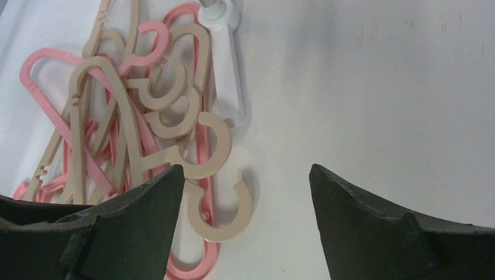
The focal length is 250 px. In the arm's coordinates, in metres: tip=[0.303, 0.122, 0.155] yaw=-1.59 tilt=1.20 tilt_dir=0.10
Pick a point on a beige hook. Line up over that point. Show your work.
Beige hook: at (215, 234)
Going straight down, the gripper lands at: (285, 190)
Error right in the image ≈ -0.077 m
Error up in the image ≈ -0.046 m
Image right, in the arm's axes = (cos(yaw), sin(yaw)) = (cos(-1.59), sin(-1.59)) = (-0.019, -1.000)
Image up, in the arm's axes = (-sin(yaw), cos(yaw)) = (1.000, -0.019)
Move = error right × image right + error up × image up = -0.077 × (-0.019, -1.000) + (-0.046) × (1.000, -0.019) = (-0.045, 0.078) m
Target = tip + move = (0.303, 0.122) + (-0.045, 0.078) = (0.258, 0.200) m
Distance to move = √((-0.045)² + 0.078²) = 0.090 m
Lined up to begin with (within 0.02 m)? 0.090 ≥ 0.02, so no
